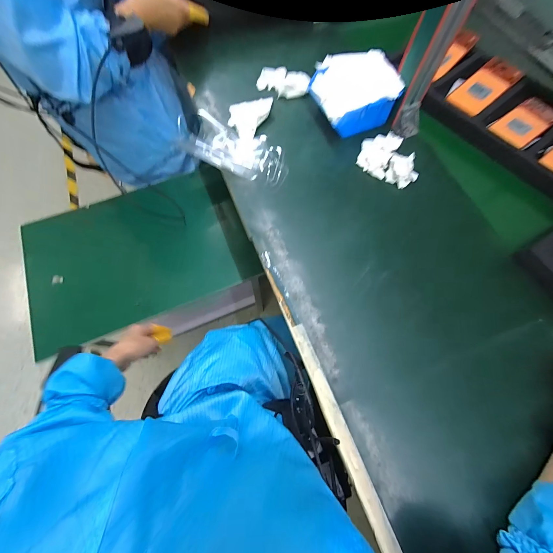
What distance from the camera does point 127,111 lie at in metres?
0.630

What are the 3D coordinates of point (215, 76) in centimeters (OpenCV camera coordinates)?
(-13.4, -44.3, 57.8)

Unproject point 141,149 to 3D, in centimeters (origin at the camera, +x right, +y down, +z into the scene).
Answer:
(-36.1, -33.8, 69.5)

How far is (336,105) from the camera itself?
46.3 centimetres

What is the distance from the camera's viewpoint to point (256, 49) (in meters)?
0.613

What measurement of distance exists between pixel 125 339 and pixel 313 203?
410mm

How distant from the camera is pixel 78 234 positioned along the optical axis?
69.3 centimetres

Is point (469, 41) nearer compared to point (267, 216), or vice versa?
point (267, 216)

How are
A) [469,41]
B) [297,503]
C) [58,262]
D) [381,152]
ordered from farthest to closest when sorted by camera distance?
[58,262] > [469,41] > [381,152] > [297,503]

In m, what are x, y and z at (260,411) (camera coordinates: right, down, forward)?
(-0.021, 0.181, 0.343)

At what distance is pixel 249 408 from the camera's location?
0.352m

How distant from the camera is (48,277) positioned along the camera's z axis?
0.653 meters

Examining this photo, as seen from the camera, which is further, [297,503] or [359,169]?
[359,169]

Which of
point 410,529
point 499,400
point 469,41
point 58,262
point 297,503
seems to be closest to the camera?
point 297,503

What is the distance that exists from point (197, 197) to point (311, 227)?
41.8 cm

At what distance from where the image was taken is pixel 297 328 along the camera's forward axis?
0.392 meters

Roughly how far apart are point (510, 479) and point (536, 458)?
41 mm

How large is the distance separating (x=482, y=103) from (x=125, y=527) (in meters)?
0.792

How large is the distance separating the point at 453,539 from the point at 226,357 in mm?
365

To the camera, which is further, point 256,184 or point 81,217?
point 81,217

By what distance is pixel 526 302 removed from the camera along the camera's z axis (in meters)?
0.383

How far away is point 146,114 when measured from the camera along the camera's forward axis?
0.663 metres

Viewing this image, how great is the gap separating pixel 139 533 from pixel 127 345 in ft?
1.096
